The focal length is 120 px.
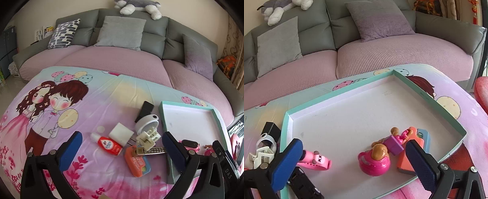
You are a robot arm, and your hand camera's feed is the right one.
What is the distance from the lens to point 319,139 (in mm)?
213

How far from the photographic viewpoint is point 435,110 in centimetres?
20.7

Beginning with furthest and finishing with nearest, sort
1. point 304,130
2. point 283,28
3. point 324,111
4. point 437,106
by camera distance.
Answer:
1. point 283,28
2. point 324,111
3. point 304,130
4. point 437,106

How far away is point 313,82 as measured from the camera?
0.444 meters

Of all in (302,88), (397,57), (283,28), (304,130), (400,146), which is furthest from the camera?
(283,28)

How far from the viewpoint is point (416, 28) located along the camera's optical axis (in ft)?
2.909

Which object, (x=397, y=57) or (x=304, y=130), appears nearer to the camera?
(x=304, y=130)

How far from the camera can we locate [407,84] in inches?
10.66

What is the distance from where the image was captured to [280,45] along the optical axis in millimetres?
655

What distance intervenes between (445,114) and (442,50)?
0.497 metres

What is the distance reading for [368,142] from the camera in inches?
7.69

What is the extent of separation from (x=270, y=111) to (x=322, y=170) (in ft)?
0.950

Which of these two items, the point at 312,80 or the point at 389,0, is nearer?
the point at 312,80

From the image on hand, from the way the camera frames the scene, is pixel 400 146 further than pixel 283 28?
No

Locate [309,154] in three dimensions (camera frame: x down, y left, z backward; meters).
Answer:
(0.072, 0.073, -0.137)

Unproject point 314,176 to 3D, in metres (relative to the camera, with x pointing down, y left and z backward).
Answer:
(0.122, 0.079, -0.156)

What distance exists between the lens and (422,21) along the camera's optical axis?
82.2 cm

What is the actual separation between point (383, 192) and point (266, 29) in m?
1.260

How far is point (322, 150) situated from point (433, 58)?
552 mm

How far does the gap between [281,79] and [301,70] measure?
0.110 meters

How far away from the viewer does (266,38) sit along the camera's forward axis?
634mm

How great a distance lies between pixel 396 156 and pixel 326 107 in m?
0.190

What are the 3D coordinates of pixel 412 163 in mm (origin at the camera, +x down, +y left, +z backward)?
(53, -41, -89)
